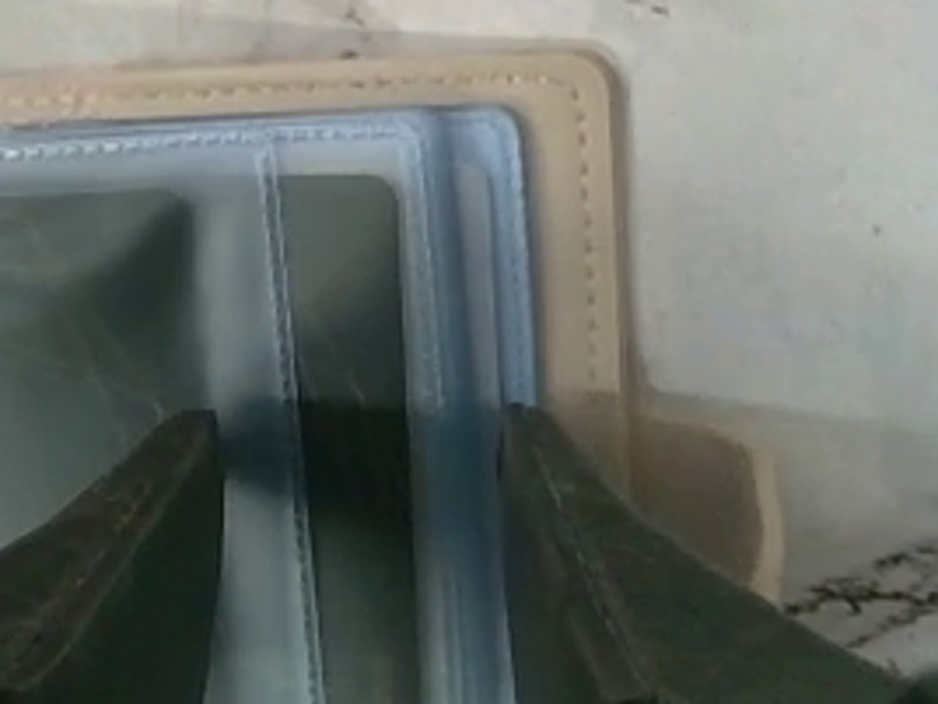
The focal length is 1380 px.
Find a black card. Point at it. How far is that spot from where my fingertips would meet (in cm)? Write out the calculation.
Where the fingertips would meet: at (359, 445), depth ≈ 14.9 cm
Black card: at (341, 218), depth ≈ 14.6 cm
Forward = object depth - fingertip depth = 14.6 - 14.9 = -0.3 cm
Right of the fingertips ≈ -0.2 cm
Down from the fingertips ≈ -2.4 cm
Total distance = sqrt(forward^2 + right^2 + down^2) = sqrt((-0.3)^2 + (-0.2)^2 + (-2.4)^2) = 2.4 cm
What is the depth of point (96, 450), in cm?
15.2
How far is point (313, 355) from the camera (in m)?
0.149
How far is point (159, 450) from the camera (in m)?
0.129
